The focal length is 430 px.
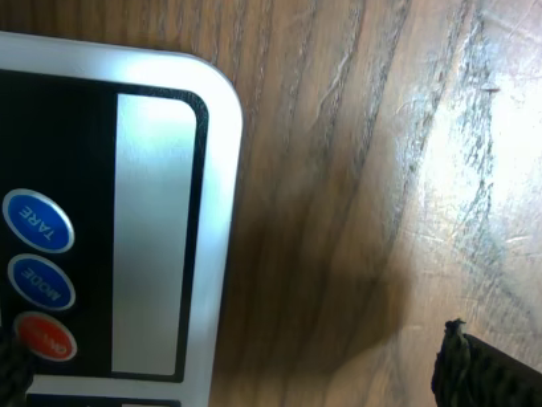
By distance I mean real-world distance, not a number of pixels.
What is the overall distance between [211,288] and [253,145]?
0.03 metres

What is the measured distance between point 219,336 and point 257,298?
0.02m

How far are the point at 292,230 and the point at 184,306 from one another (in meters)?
0.03

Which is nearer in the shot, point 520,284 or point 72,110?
point 72,110

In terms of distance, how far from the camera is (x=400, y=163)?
102mm

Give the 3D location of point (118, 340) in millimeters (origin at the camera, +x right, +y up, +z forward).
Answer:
(-35, -31, 96)

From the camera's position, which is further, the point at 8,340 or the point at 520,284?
the point at 520,284

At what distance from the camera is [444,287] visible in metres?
0.11

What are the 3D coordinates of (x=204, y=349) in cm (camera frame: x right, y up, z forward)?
(-1.6, -3.5, 10.1)

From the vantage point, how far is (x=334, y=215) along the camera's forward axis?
0.11 m

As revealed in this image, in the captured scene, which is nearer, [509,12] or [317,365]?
[509,12]

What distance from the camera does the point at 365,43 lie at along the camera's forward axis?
93mm

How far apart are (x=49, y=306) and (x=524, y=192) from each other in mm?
111

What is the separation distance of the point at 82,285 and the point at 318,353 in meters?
0.07

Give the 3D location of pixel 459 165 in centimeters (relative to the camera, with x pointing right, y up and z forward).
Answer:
(4.3, 0.9, 10.2)

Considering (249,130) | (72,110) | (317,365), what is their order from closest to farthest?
1. (72,110)
2. (249,130)
3. (317,365)

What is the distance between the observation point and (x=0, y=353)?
83mm

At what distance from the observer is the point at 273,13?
90 millimetres

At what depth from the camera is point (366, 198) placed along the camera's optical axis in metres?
0.10

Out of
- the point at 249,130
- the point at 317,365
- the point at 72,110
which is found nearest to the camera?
the point at 72,110

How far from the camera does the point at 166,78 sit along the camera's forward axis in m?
0.08

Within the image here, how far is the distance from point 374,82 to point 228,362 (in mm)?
82

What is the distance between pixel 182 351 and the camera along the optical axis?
9.9cm
